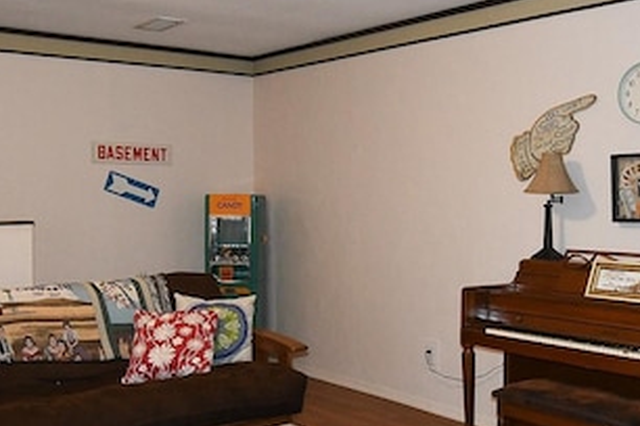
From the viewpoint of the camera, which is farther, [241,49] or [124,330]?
[241,49]

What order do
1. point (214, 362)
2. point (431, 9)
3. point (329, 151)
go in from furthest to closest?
point (329, 151) > point (431, 9) > point (214, 362)

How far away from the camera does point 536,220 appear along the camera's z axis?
431 centimetres

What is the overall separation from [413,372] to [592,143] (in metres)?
1.86

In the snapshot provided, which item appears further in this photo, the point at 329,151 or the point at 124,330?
the point at 329,151

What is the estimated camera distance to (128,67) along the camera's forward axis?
5.96 metres

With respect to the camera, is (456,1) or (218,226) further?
(218,226)

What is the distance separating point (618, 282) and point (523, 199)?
100 cm

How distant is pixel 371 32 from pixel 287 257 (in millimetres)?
1792

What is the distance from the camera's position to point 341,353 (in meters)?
5.74

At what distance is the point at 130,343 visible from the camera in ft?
13.3

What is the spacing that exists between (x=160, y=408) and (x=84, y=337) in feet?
2.15

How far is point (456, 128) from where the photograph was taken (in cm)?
476

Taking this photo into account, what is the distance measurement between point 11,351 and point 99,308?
0.43 metres

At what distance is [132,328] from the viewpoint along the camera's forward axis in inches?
160

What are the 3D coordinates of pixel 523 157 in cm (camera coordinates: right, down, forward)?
(105, -29, 434)

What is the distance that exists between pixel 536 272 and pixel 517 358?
0.46 meters

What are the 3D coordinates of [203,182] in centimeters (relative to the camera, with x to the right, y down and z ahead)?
(-84, -22, 632)

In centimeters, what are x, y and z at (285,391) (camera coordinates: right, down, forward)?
(-15, 79, 380)

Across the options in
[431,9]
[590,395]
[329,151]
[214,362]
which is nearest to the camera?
[590,395]

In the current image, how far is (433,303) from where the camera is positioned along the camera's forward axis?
4.97m

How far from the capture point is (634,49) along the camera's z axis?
383cm

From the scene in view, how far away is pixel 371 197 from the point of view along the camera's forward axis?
541 cm
